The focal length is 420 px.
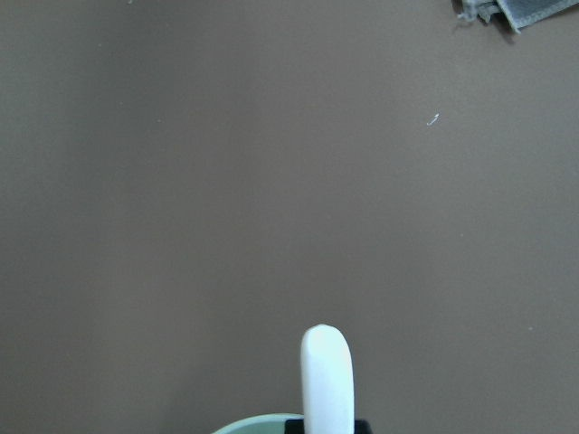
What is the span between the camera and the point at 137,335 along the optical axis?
0.954 feet

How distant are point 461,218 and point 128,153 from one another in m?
0.246

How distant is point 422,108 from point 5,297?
33.6cm

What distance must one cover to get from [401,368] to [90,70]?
0.328 metres

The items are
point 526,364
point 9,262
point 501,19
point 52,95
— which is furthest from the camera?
point 52,95

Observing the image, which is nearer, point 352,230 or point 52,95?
point 352,230

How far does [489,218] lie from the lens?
268mm

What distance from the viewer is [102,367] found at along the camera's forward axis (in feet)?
0.952

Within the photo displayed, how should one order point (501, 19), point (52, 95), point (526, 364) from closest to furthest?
point (526, 364) → point (501, 19) → point (52, 95)

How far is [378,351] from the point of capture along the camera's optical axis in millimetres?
263

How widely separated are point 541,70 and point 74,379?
385 millimetres

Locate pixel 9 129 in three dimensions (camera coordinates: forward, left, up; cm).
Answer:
(34.5, 23.2, 7.1)

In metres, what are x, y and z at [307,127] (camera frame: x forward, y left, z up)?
(0.301, -0.012, 0.063)

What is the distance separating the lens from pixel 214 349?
280 millimetres

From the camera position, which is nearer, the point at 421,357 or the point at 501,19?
the point at 421,357

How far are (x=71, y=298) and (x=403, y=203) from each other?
245mm

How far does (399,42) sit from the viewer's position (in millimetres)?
303

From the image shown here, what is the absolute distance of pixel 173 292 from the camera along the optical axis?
29.3cm

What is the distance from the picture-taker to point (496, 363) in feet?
0.822

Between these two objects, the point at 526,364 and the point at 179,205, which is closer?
the point at 526,364

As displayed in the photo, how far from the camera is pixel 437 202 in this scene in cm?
27.5

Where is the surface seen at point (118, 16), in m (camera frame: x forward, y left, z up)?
(0.349, 0.144, 0.167)

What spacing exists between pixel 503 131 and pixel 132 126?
0.269m
